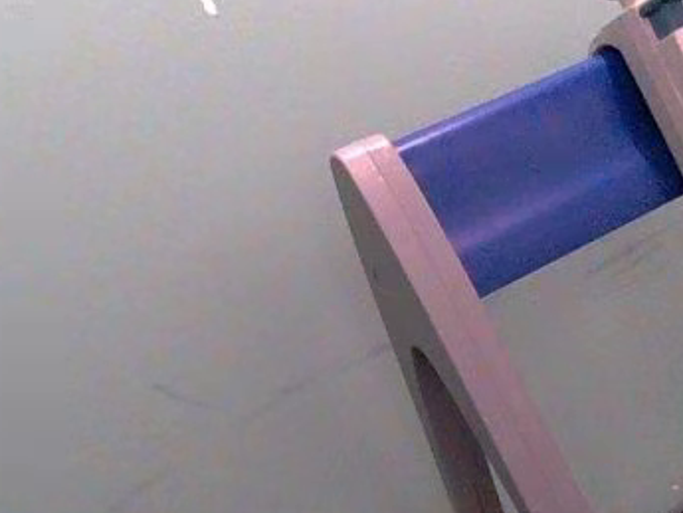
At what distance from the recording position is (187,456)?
0.38m

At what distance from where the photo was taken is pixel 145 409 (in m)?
0.37

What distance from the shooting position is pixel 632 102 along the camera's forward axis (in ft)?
0.69

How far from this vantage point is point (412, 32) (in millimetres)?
382

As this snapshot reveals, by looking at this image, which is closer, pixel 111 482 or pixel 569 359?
pixel 111 482

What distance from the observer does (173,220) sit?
36.7cm

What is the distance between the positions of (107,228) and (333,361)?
119mm

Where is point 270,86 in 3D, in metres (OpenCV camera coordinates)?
(-0.031, -0.077, 0.371)

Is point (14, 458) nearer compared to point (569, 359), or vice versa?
point (14, 458)

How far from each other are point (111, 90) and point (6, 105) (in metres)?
0.04

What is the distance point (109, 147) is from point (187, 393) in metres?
0.12

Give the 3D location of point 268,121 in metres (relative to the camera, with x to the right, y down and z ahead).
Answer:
(-0.032, -0.061, 0.372)

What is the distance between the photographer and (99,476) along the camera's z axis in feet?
1.21

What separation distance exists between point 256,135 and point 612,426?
24.3 cm

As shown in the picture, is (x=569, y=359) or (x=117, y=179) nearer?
(x=117, y=179)

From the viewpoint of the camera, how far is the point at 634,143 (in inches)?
8.19

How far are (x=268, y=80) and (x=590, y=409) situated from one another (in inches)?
9.37

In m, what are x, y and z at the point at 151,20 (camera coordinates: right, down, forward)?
(-0.080, -0.100, 0.358)

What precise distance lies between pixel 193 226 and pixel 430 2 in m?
0.15

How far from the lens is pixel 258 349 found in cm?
37.9

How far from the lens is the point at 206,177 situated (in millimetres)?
368
